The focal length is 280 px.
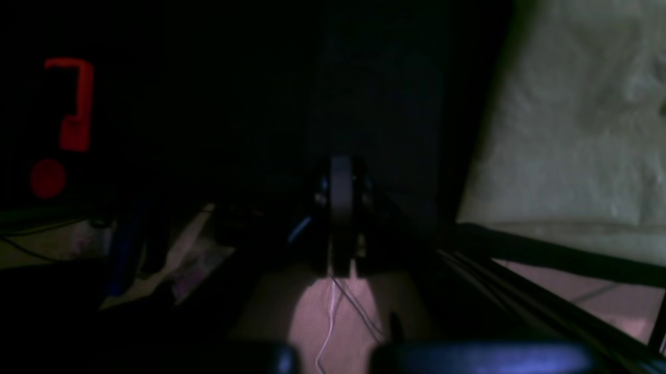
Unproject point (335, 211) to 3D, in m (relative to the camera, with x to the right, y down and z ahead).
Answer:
(-0.001, 0.007, 0.094)

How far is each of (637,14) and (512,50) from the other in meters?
0.078

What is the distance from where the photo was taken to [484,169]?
0.168 metres

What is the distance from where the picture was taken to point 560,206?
0.547ft

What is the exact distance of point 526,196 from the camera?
167mm

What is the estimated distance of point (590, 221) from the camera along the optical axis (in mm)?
166

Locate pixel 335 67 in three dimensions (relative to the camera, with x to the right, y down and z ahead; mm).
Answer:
(-2, -73, 169)

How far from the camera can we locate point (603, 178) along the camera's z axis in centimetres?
16.5

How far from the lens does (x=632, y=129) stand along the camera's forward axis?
0.164 metres

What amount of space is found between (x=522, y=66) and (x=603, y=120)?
5.8 centimetres

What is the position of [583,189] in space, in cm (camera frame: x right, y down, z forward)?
(14.5, 0.0, 16.6)

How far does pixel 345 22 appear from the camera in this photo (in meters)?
0.168

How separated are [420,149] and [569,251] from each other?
11.0 cm

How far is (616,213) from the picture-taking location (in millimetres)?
165

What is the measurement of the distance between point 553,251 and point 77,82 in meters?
0.305

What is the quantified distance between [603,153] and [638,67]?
0.055 m

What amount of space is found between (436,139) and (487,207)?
5.1 centimetres

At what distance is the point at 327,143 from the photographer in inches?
6.75
